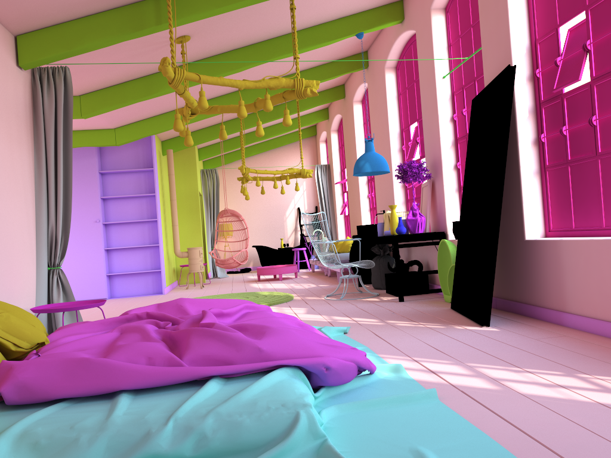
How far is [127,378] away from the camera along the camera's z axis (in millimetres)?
2341

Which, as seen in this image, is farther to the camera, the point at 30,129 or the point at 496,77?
the point at 30,129

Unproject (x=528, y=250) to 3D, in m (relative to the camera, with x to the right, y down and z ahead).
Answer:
(2.01, 0.14, 4.76)

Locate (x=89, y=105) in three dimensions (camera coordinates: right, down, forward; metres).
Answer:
(-2.82, -1.70, 6.92)

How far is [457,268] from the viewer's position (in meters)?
5.56

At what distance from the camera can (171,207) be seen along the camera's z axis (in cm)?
1054

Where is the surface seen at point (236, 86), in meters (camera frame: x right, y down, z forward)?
(-0.67, -1.45, 5.17)

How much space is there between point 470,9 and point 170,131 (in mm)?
6356

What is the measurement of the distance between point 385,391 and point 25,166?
13.0 feet

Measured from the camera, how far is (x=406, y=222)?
6.83 meters

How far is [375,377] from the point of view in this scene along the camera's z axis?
314cm

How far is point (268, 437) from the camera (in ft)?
6.94

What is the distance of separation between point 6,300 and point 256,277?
27.1 ft

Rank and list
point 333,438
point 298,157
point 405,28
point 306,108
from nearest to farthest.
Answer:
1. point 333,438
2. point 405,28
3. point 306,108
4. point 298,157

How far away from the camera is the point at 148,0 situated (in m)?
5.06

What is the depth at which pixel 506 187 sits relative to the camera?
16.6 ft

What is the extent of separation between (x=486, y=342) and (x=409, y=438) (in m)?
1.93

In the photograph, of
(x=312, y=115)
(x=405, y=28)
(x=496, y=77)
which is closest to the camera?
(x=496, y=77)

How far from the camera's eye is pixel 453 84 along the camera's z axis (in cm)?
656

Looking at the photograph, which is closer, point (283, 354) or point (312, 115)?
point (283, 354)

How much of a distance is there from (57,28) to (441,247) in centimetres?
462

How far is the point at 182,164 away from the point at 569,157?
9105 millimetres

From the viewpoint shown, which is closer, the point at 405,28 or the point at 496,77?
the point at 496,77
